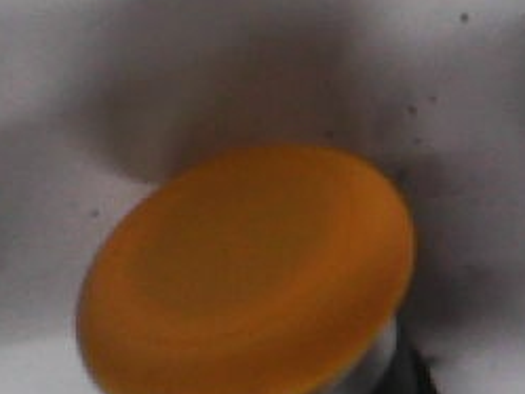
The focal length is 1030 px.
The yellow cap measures four centimetres across.
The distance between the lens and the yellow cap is eleven centimetres.
